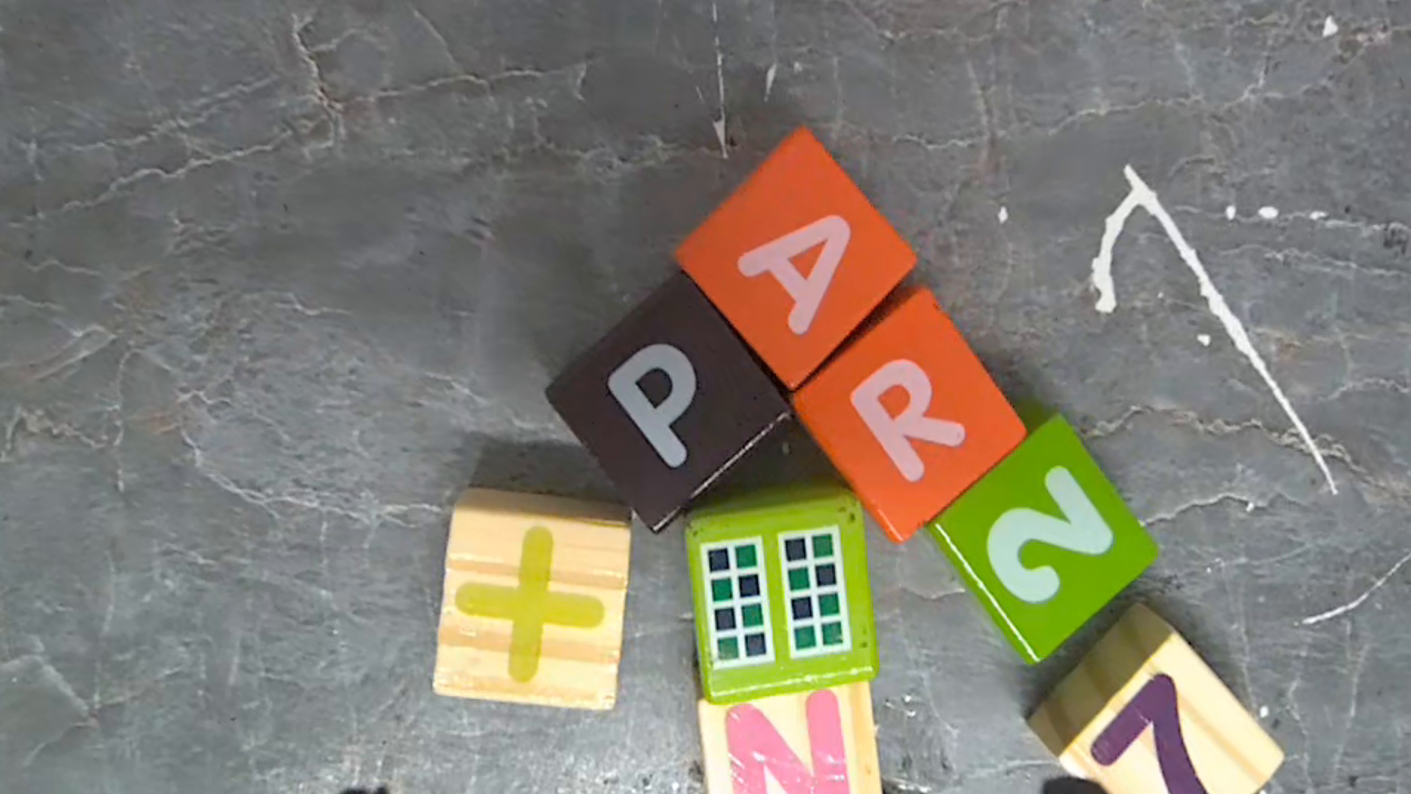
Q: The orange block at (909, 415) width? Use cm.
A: 2.9 cm.
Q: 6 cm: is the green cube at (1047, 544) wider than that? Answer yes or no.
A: No.
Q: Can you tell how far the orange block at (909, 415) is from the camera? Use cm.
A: 16.6 cm.
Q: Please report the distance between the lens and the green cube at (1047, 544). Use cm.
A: 16.7 cm.
